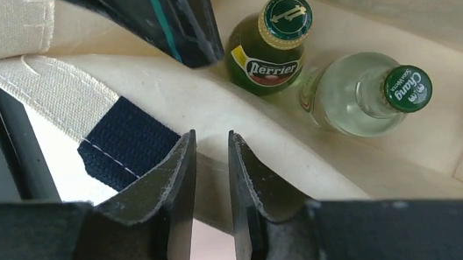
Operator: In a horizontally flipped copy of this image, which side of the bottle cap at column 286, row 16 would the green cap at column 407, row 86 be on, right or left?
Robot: Left
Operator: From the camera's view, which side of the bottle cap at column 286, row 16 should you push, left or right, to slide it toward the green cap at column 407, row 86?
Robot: Left
